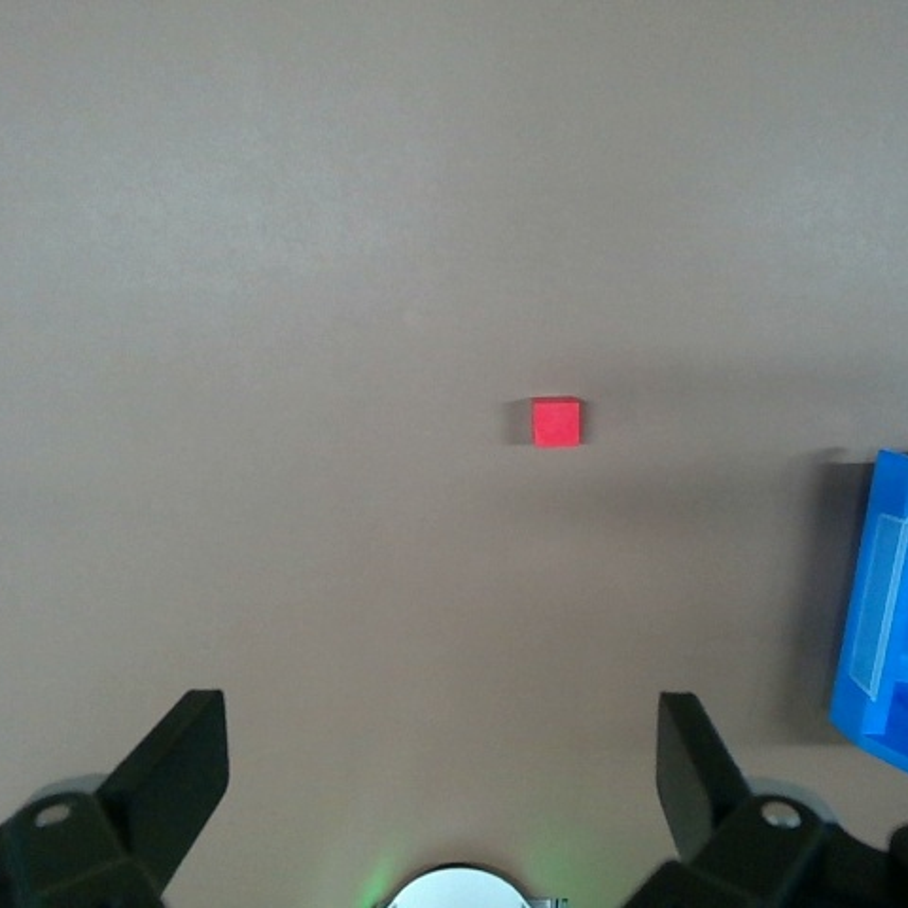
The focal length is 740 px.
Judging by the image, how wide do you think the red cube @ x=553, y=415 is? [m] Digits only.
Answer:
0.037
